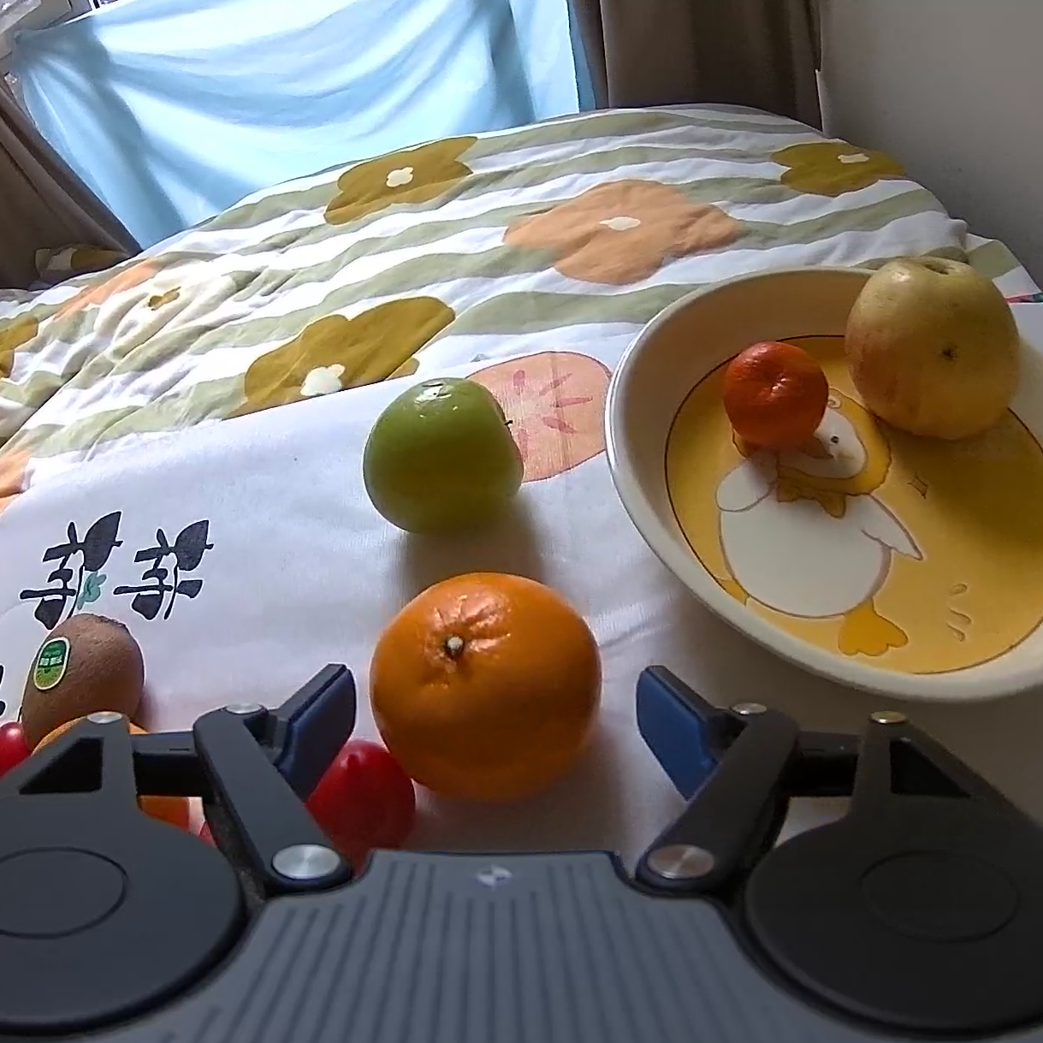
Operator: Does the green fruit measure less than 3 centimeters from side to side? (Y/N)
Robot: N.
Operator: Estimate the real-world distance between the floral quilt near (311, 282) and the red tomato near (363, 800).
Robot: 82.1 centimeters.
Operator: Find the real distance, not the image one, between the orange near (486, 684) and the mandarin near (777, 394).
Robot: 14.0 centimeters.
